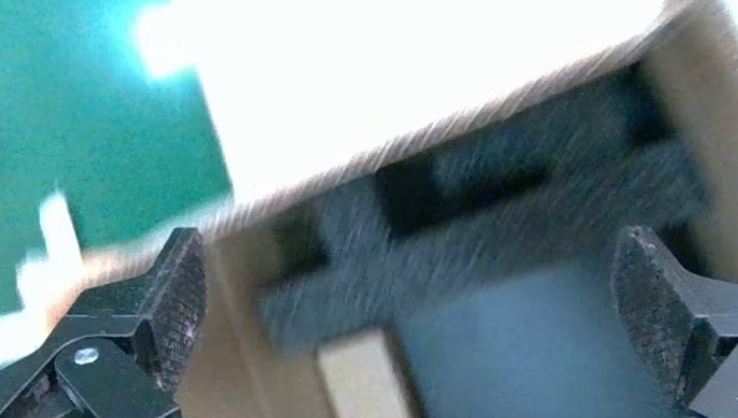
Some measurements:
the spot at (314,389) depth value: 43.5cm
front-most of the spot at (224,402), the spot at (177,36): The spot at (224,402)
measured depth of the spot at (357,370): 44.2cm
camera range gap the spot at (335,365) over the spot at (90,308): 32.5cm
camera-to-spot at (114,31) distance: 46.9cm
